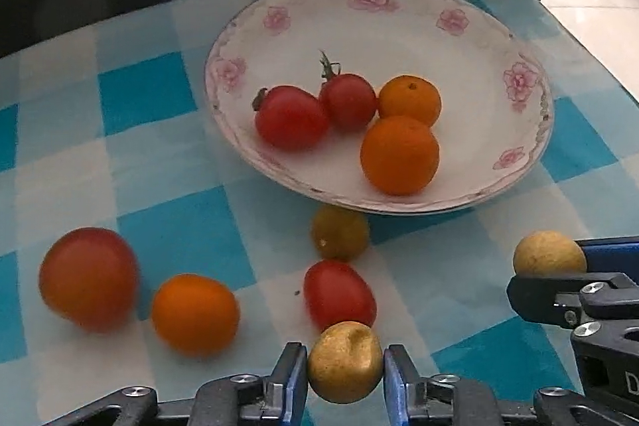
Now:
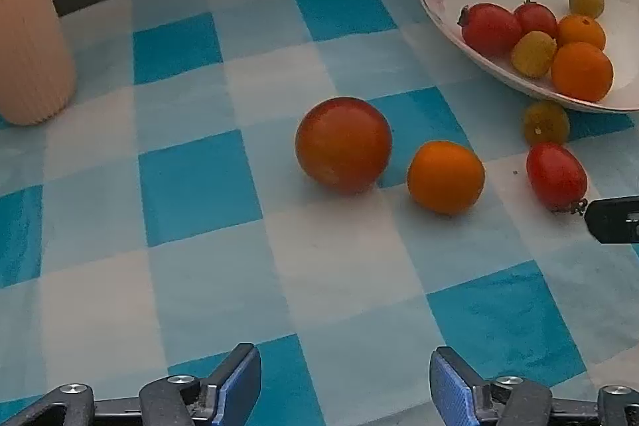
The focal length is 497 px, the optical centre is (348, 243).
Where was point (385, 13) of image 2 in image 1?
[188, 92]
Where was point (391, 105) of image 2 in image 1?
[166, 214]
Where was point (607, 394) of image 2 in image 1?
on the gripper
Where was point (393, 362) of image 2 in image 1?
out of view
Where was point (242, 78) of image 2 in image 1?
[30, 186]
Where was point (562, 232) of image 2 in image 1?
hidden
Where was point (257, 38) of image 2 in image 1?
[53, 134]
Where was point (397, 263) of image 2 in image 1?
hidden
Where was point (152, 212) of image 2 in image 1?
out of view
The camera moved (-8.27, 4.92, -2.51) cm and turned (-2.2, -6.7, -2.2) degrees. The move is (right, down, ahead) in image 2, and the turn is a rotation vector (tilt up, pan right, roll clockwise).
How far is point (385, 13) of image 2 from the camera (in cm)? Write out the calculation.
Same point in image 1: (188, 92)
Lens distortion: too large to triangulate
Depth ~ 30.4 cm
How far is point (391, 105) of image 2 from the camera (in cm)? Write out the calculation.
Same point in image 1: (166, 214)
Lens distortion: too large to triangulate
Depth ~ 26.3 cm
